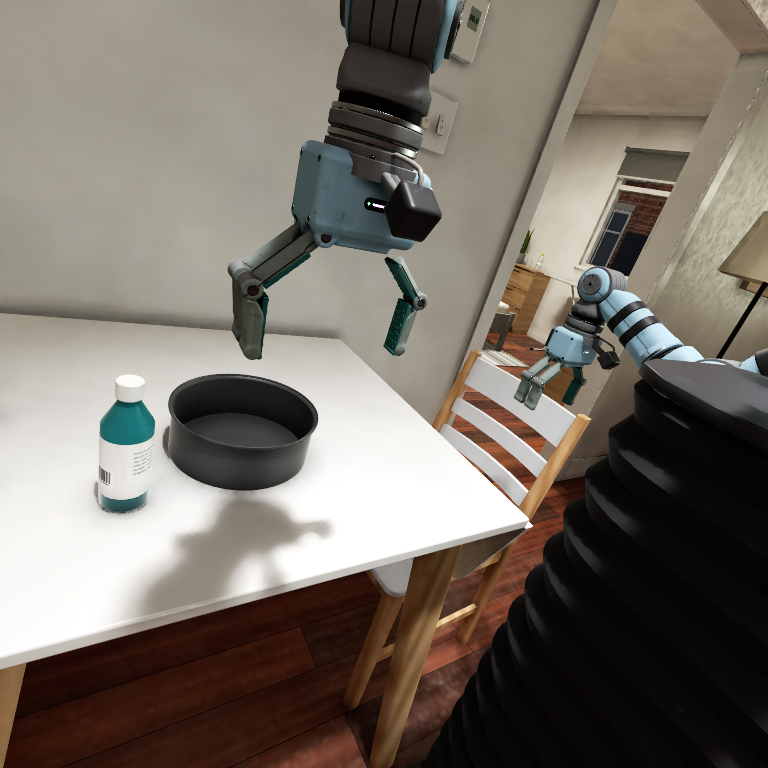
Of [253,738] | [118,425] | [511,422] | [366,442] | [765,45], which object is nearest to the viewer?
[118,425]

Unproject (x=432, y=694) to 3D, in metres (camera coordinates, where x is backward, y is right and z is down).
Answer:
(-1.183, 0.132, 0.848)

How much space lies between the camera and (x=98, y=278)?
0.92 metres

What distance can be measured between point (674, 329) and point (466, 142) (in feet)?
5.84

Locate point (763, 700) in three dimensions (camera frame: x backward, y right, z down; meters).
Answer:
(-0.276, 0.242, 0.201)

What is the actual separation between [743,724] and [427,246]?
1.19 meters

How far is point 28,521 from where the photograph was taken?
1.488 feet

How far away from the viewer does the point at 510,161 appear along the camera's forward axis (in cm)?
129.0

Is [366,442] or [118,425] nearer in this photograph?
[118,425]

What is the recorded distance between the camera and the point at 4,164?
76.6 cm

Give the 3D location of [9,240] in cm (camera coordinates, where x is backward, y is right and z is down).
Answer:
(-81.7, -70.6, -27.1)

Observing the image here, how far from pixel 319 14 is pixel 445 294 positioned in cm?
77.5

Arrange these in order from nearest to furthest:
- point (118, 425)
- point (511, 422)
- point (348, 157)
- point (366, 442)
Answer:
point (348, 157), point (118, 425), point (366, 442), point (511, 422)

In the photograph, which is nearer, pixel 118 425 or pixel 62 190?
pixel 118 425

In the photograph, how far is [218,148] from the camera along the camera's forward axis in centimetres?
91.2

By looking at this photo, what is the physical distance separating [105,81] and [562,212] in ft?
18.82

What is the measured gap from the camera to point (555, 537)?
17.84 inches

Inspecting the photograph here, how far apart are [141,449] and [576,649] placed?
47.2 centimetres

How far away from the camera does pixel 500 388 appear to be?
1265mm

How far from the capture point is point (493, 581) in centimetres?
121.5

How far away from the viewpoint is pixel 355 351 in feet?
4.40

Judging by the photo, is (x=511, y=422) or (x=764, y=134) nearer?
(x=764, y=134)

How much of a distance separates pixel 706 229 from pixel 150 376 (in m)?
2.37
